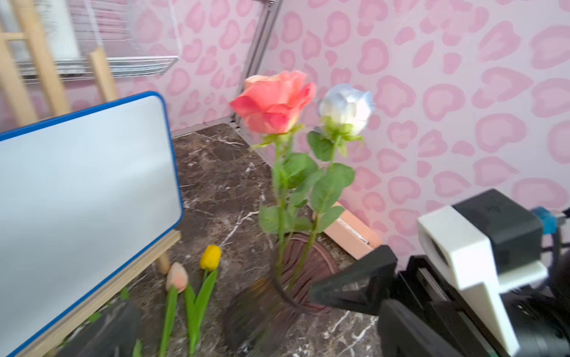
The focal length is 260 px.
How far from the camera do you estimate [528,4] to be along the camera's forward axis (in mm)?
455

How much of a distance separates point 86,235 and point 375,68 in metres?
0.627

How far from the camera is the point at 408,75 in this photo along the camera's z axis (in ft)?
1.898

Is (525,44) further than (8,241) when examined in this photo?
Yes

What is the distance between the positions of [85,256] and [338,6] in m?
0.671

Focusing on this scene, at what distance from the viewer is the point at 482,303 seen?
170 mm

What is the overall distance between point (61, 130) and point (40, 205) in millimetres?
75

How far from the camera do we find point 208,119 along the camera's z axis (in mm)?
792

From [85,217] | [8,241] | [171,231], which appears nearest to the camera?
[8,241]

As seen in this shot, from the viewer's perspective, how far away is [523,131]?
513mm

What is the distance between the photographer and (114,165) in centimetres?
29.3

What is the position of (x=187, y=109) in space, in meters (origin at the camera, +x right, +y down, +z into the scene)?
(-0.281, -0.183, 0.697)

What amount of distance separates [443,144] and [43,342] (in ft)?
2.389

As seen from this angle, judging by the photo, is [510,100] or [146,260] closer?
[146,260]

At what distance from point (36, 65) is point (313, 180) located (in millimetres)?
287

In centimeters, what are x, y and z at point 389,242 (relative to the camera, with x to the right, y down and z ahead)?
(27.8, 16.1, 73.8)

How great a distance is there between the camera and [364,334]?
1.810 ft

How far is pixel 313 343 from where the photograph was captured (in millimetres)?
494

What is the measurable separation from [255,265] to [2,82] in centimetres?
46.3

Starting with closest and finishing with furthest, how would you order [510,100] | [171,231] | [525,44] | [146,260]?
[146,260]
[171,231]
[525,44]
[510,100]

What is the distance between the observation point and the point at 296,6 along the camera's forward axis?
0.655 meters

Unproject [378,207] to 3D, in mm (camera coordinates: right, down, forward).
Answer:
(245, 73, 724)

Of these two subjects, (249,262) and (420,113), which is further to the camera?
(420,113)
